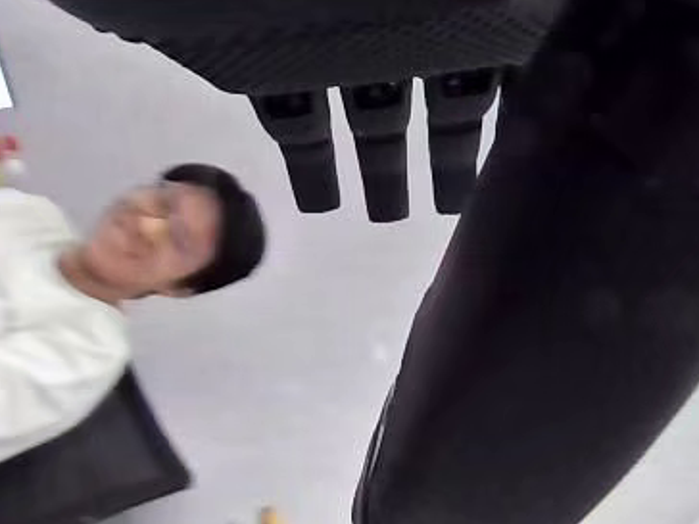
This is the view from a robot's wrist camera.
Prompt: Depth estimate for point <187, 283>, please.
Response: 35.2 inches.

Prompt: Less than 1 inch from the camera: is that where point <500, 246> is?
Response: No.

Prompt: Give me the depth of point <409, 461>.
Response: 3.2 inches.

Prompt: What is the depth value of point <452, 430>?
Response: 3.0 inches.

Prompt: i need the depth for point <423, 448>
Response: 3.1 inches.

Prompt: Depth to point <452, 390>, please.
Response: 2.9 inches.

